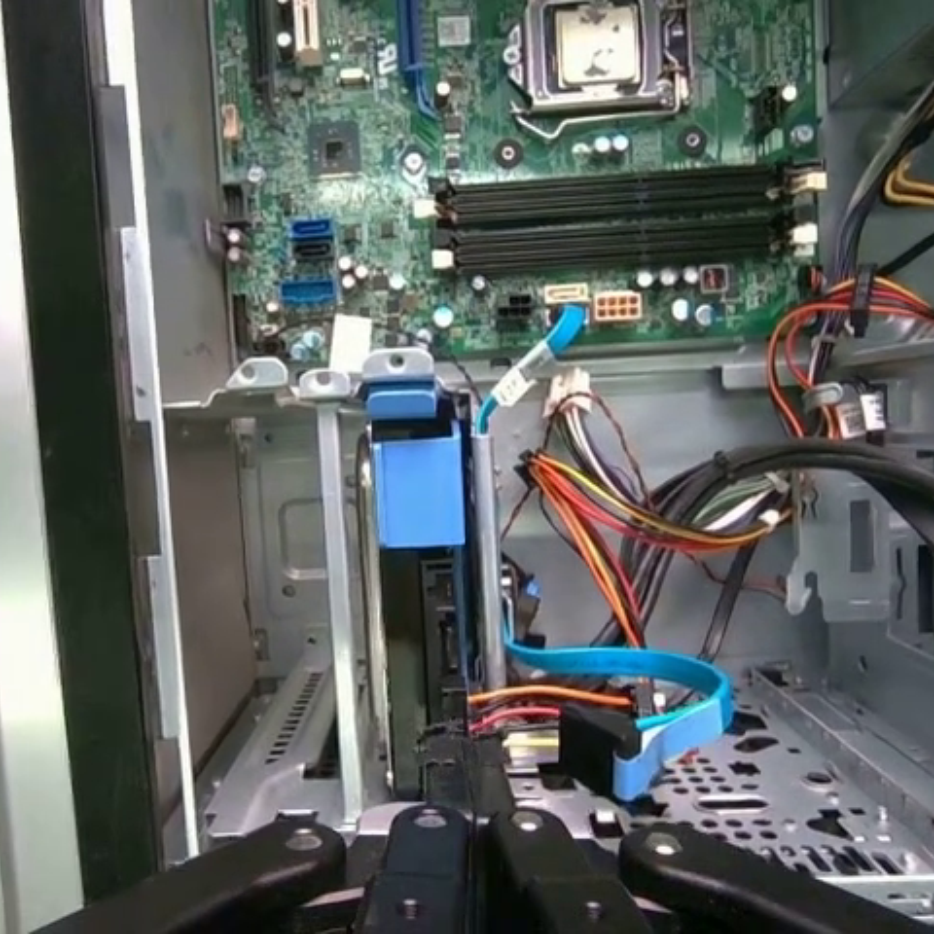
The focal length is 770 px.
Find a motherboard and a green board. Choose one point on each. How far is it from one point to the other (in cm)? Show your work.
Motherboard: pixel (452, 170), depth ≈ 32.4 cm
Green board: pixel (750, 43), depth ≈ 31.4 cm
Difference across the image ≈ 13.2 cm
Depth difference = 32.4 - 31.4 = 1.0 cm
Distance = √(difference across the image² + depth difference²) = √(13.2² + 1.0²) = 13.2 cm
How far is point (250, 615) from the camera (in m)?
0.347
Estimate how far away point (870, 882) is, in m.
0.180
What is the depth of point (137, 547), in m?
0.182
